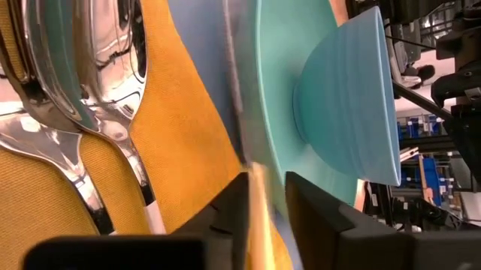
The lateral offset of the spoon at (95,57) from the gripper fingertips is 6.2 cm left.
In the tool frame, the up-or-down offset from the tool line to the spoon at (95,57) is 5.3 cm up.
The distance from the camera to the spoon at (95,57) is 8.5 cm.
